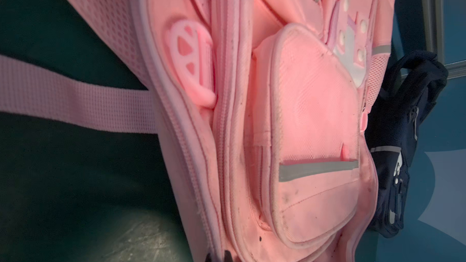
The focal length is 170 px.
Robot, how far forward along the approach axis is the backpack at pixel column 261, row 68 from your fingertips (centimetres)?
5.8 centimetres
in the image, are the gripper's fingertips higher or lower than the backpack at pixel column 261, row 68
lower
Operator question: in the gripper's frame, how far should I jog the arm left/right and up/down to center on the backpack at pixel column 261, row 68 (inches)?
1.1 inches right; 3.3 inches up
